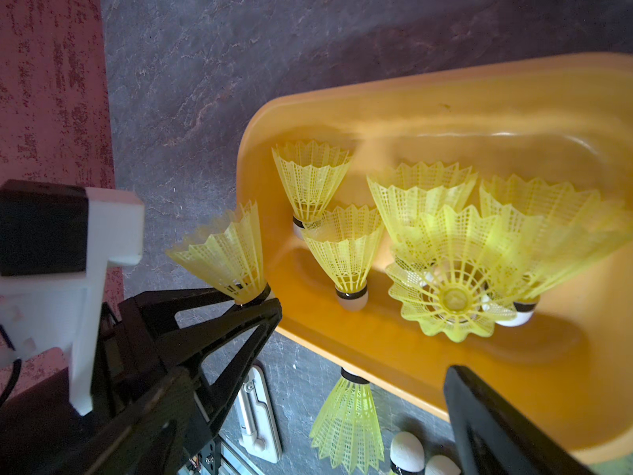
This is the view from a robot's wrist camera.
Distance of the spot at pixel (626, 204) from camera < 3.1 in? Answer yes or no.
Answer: No
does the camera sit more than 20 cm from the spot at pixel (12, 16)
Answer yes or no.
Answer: Yes
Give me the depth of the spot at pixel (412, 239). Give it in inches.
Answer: 6.4 in
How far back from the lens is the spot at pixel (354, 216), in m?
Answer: 0.224 m
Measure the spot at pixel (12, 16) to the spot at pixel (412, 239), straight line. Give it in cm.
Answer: 72.1 cm
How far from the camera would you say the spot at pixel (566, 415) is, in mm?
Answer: 129 mm
